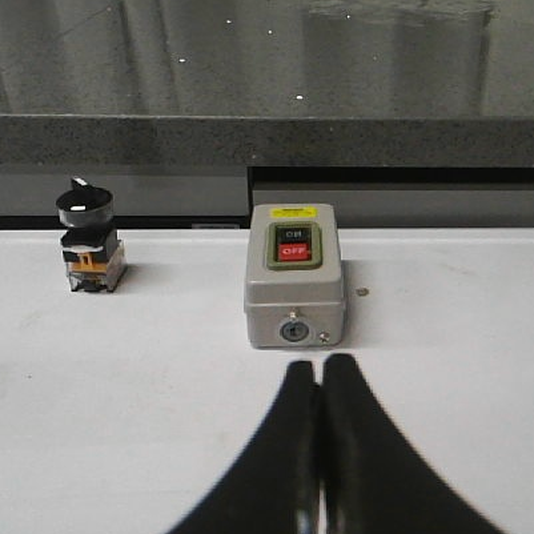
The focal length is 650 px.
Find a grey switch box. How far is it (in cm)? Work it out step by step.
Position in the image: (294, 302)
Edges: (245, 275), (342, 275)
Apparent size = 342 - 245 = 97 px
Actual size ~ 5.6 cm
Distance = focal length * actual size / apparent size = 650 * 5.6 / 97 = 37.5 cm
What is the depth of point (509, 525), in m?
0.292
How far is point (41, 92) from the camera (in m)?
0.531
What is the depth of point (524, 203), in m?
0.526
